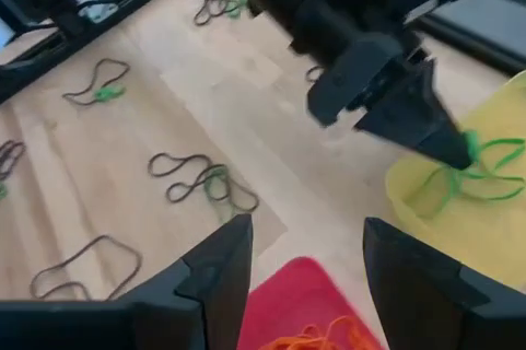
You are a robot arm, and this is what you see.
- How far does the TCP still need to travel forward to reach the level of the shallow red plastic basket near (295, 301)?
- 162 millimetres
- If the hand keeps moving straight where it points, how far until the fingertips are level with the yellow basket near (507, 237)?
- 178 millimetres
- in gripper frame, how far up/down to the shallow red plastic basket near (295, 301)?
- down: 170 millimetres
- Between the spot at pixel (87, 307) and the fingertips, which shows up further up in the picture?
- the fingertips
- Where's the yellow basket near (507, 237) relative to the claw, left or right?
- right
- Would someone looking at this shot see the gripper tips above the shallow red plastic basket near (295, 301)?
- yes
